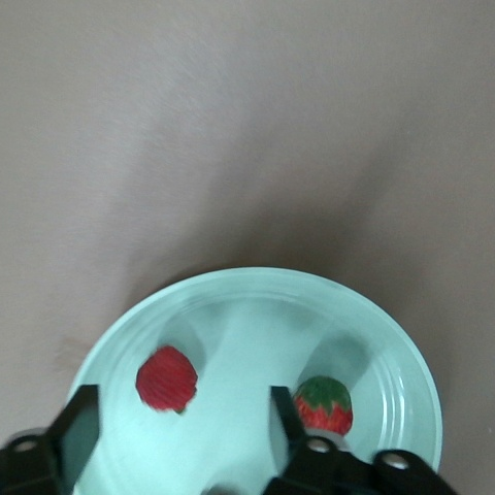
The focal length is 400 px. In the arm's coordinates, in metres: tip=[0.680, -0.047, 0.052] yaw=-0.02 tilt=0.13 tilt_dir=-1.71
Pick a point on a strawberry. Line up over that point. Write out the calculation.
Strawberry: pixel (166, 381)
Spot straight below the gripper: (191, 344)
Gap right in the image ≈ -0.012 m
Gap up in the image ≈ -0.009 m
Image right, in the arm's axes = (cos(yaw), sin(yaw)) = (cos(-0.02), sin(-0.02)) = (1.000, -0.020)
Image up, in the arm's axes = (-sin(yaw), cos(yaw)) = (0.020, 1.000)
Move = gap right * image right + gap up * image up = -0.012 * (1.000, -0.020) + (-0.009) * (0.020, 1.000) = (-0.012, -0.009) m
Target = tip + move = (0.680, -0.047) + (-0.012, -0.009) = (0.668, -0.056) m
Length of the move = sqrt((-0.012)^2 + (-0.009)^2) = 0.015 m
Lined up before moving (within 0.02 m)? 0.015 < 0.02, so yes
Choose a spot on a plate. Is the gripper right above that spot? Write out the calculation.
Plate: pixel (255, 329)
Spot straight below the gripper: (191, 344)
Gap right in the image ≈ 0.035 m
Gap up in the image ≈ 0.008 m
Image right, in the arm's axes = (cos(yaw), sin(yaw)) = (cos(-0.02), sin(-0.02)) = (1.000, -0.020)
Image up, in the arm's axes = (-sin(yaw), cos(yaw)) = (0.020, 1.000)
Move = gap right * image right + gap up * image up = 0.035 * (1.000, -0.020) + 0.008 * (0.020, 1.000) = (0.035, 0.007) m
Target = tip + move = (0.680, -0.047) + (0.035, 0.007) = (0.715, -0.040) m
Length of the move = sqrt(0.035^2 + 0.007^2) = 0.036 m
Lined up (within 0.02 m)? 0.036 >= 0.02, so no
